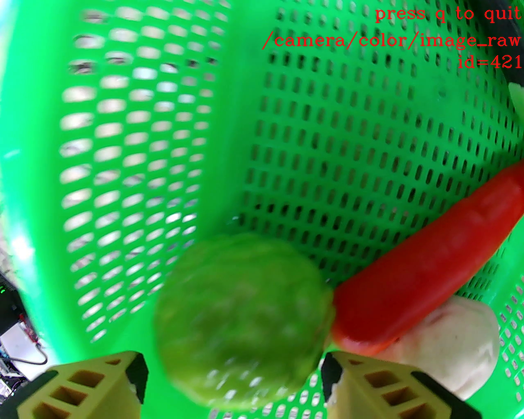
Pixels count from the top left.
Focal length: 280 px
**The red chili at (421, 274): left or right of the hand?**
right

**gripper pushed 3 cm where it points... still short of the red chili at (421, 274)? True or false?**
false

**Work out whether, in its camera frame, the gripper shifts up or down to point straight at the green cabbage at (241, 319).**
up

